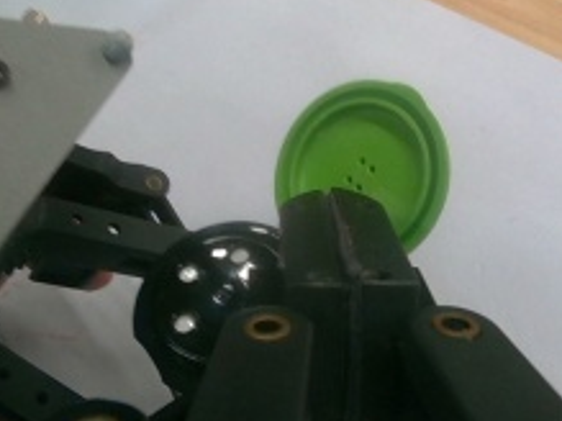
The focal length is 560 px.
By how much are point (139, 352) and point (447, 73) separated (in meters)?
0.211

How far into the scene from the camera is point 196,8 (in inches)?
14.08

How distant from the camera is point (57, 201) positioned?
14.4 centimetres

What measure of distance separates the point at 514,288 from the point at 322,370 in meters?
0.171

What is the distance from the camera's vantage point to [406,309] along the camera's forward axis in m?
0.076

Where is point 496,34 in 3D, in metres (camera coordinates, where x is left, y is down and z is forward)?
(-0.122, -0.099, 0.314)

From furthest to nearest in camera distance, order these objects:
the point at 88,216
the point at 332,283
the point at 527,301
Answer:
1. the point at 527,301
2. the point at 88,216
3. the point at 332,283

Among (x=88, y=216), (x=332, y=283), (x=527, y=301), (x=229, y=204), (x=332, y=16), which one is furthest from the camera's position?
(x=332, y=16)

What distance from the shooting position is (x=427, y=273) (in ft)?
0.758

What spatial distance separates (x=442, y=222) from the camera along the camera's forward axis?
0.245m

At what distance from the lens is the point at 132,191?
0.157 metres

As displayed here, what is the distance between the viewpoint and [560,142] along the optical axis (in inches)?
10.37

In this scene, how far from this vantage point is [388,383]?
0.078 metres

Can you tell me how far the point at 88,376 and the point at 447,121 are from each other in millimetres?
202

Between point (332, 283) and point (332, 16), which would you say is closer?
point (332, 283)

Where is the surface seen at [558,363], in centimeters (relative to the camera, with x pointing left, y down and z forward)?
(-10.1, 5.6, 20.5)

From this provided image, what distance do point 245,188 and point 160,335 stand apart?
0.541 feet

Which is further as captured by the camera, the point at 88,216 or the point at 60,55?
the point at 88,216

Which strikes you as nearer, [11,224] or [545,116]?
[11,224]

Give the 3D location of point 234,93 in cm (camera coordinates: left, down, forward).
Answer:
(2.6, -6.5, 30.8)

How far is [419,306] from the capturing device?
76 mm

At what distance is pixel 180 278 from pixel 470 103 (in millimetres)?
222

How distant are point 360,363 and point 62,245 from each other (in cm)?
9.8
